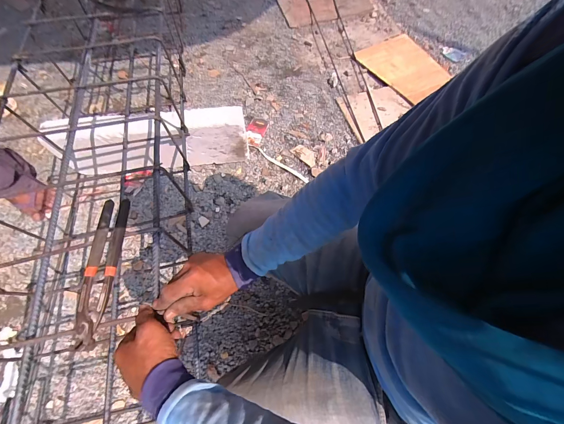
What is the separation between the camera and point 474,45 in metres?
1.25

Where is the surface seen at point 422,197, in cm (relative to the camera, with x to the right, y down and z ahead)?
(9.6, -1.0, 18.4)

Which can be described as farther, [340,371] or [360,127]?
[360,127]

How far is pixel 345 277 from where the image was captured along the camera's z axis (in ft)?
1.55

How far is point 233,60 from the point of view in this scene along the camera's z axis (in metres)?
1.20

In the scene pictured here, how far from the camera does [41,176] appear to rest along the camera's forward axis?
0.94m

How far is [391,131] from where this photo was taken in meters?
0.29

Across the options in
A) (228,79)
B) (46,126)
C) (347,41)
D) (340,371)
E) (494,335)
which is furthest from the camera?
(347,41)

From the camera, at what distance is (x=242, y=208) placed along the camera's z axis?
584 millimetres

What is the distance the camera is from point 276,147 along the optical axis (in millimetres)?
1002

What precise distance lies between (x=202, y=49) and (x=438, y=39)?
3.765 feet

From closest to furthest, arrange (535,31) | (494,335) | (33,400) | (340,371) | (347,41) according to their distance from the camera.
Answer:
(494,335) < (535,31) < (340,371) < (33,400) < (347,41)

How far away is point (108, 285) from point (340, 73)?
117.7cm

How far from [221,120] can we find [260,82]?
45.2cm

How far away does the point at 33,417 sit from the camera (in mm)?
656

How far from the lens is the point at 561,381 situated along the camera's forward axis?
0.10 meters

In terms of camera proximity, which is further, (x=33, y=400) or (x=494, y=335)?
(x=33, y=400)

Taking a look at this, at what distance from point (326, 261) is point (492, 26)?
1.59m

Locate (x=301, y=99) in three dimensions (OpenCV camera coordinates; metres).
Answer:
(0.081, -0.458, 1.101)

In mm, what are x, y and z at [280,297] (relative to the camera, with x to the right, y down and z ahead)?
(-4, 246, 775)

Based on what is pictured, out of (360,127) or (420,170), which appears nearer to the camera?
(420,170)

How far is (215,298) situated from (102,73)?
1252mm

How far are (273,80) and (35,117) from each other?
0.97 metres
